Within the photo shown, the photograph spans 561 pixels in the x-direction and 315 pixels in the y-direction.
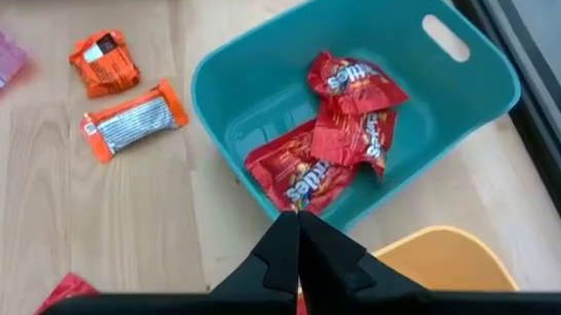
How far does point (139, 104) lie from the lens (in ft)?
0.864

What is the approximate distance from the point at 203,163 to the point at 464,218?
0.725 ft

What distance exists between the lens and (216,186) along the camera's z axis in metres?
0.266

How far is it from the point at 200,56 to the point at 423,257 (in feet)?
0.819

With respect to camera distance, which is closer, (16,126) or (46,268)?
(46,268)

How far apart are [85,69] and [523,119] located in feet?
1.282

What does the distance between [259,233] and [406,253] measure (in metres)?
0.106

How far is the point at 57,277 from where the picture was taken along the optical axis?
0.227 m

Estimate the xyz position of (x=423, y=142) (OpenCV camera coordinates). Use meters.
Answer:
(0.124, -0.013, 0.296)

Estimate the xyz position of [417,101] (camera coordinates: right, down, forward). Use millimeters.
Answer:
(124, -50, 309)

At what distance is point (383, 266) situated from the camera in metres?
0.070

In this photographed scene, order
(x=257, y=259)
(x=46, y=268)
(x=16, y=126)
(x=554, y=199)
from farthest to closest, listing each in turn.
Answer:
(x=554, y=199) → (x=16, y=126) → (x=46, y=268) → (x=257, y=259)

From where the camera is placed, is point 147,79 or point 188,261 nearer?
point 188,261

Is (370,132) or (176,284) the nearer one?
(176,284)

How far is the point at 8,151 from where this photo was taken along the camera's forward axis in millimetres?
256

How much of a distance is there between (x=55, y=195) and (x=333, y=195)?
21.6 centimetres

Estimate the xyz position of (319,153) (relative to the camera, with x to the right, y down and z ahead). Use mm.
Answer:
(30, -3, 259)

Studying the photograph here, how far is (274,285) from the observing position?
2.36 inches

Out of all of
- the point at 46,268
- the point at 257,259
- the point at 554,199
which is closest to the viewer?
the point at 257,259

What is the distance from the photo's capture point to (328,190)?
26.1cm

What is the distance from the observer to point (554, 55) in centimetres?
154.4

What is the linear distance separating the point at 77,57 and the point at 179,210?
0.162 m

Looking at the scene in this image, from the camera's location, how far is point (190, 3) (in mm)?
333
